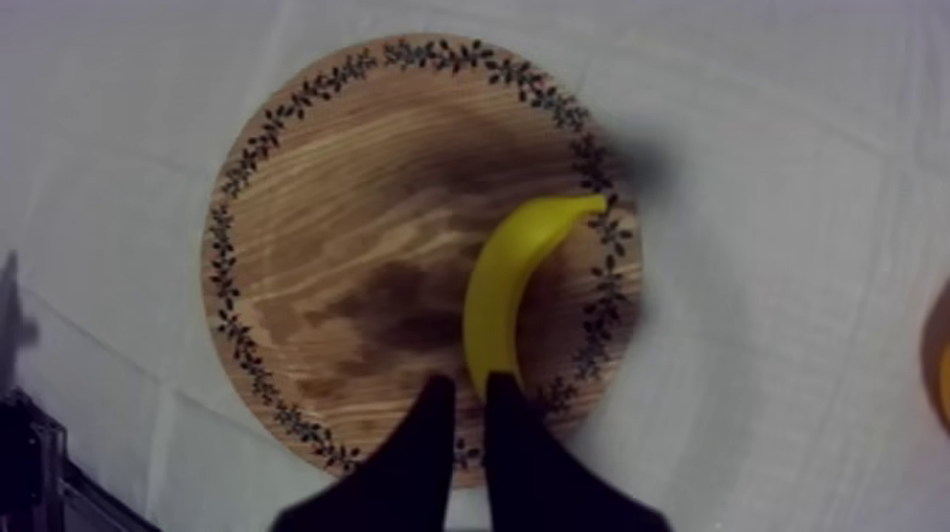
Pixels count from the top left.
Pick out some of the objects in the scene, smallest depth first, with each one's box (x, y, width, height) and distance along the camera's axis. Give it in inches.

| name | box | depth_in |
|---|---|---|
| yellow banana | [464, 195, 142, 204] | 12.2 |
| round wooden board | [202, 34, 438, 453] | 14.0 |

